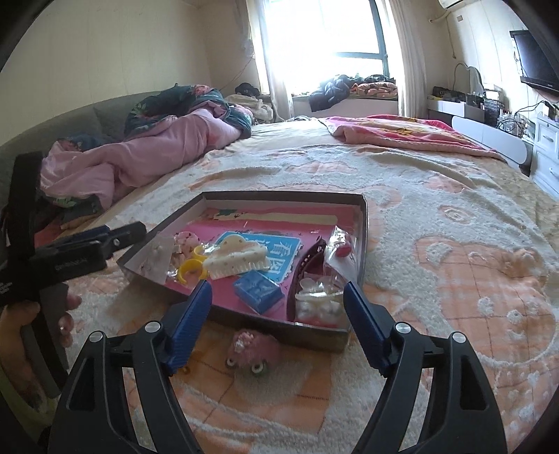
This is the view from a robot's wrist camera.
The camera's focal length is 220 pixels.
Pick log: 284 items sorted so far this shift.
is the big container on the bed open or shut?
open at the top
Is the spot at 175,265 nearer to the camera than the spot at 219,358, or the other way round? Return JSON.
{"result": "spot at 219,358"}
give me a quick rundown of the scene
A bedroom with a patterned sheet on the bed and a shallow dark-sided box of assorted small items sitting on it. A small round pink object lies in front of the box, and black gripper parts show at the left and bottom edges. Behind are piled fabrics, a bright window with pale curtains, and a screen on the right wall.
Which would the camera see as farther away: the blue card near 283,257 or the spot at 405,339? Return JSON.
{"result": "blue card near 283,257"}
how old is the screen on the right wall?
can't tell from a photo
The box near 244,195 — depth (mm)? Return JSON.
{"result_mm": 374}
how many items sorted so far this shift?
284 items
